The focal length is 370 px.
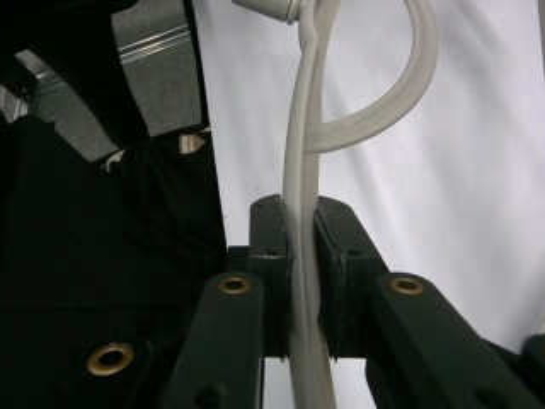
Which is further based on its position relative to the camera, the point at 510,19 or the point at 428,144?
the point at 510,19

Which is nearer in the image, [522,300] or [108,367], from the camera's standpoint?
[108,367]

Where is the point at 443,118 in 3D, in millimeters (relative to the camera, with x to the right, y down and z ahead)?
(111, -56, 241)

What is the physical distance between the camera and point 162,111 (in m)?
1.205

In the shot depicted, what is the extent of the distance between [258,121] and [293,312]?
0.206 m

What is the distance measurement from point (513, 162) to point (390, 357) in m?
0.207

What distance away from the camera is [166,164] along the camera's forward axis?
15.13 inches

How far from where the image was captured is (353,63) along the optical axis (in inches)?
10.88

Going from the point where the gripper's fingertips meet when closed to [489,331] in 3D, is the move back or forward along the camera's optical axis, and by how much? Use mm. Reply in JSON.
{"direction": "forward", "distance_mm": 74}

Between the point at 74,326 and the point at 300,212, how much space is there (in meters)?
0.259

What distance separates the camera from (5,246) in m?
0.283

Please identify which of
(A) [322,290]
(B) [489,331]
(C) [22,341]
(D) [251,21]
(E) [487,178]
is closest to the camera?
(A) [322,290]

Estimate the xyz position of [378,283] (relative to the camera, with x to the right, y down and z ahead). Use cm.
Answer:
(2.0, 1.5, 7.0)

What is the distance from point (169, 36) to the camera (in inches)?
53.35

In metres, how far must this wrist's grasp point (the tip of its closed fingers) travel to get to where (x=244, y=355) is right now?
0.062

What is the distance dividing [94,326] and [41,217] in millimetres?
102

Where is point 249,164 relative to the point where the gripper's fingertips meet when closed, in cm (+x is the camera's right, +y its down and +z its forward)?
(-2.3, -3.4, 14.6)

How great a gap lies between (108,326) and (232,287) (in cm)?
26.2

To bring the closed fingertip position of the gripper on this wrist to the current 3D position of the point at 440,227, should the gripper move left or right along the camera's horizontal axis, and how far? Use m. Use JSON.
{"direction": "right", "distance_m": 0.089}

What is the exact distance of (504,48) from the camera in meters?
0.254

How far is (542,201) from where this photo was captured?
20.7 cm

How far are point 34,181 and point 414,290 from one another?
344 mm

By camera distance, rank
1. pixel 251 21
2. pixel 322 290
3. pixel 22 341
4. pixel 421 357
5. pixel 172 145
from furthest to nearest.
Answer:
pixel 172 145 > pixel 251 21 > pixel 22 341 > pixel 322 290 > pixel 421 357

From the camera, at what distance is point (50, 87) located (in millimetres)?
1406

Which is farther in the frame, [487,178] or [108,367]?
[487,178]

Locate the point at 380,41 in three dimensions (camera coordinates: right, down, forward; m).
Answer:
(0.081, -0.123, 0.280)

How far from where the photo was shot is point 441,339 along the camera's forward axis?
57 mm
